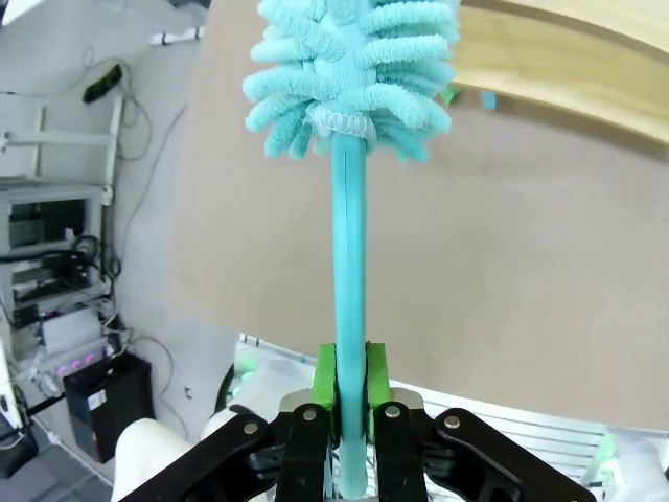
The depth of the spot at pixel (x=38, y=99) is 2021 millimeters.
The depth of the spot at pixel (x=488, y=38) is 299 millimeters.
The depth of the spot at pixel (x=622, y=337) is 444 millimeters.
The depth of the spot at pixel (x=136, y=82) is 1695 millimeters.
